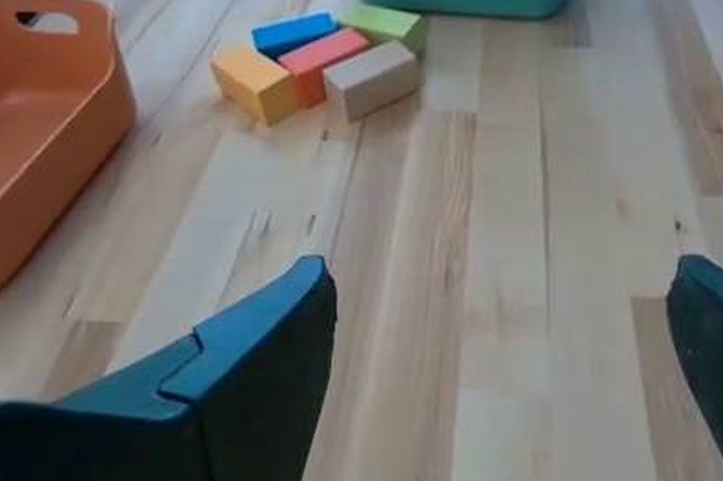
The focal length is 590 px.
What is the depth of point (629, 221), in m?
0.350
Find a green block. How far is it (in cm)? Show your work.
Location: (386, 24)
Opposite edges: (344, 12), (424, 37)
Apparent size = sqrt((424 - 344)^2 + (37 - 12)^2) = 84 px
Real size ≈ 6.7 cm
Distance = focal length * real size / apparent size = 590 * 6.7 / 84 = 47.1 cm
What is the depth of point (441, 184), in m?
0.375
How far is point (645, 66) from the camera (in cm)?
45.3
